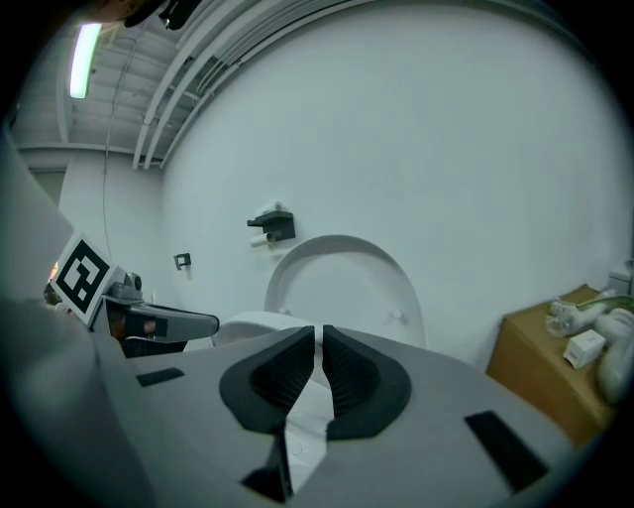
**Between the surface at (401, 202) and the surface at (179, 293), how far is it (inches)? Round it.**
Approx. 82 in

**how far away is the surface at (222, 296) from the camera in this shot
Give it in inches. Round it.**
Approx. 34 in

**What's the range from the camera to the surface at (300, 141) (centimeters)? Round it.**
Approx. 52 cm

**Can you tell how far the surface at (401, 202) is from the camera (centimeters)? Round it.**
Approx. 40 cm

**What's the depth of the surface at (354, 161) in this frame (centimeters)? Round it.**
Approx. 45 cm

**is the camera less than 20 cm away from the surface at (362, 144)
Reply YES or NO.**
NO

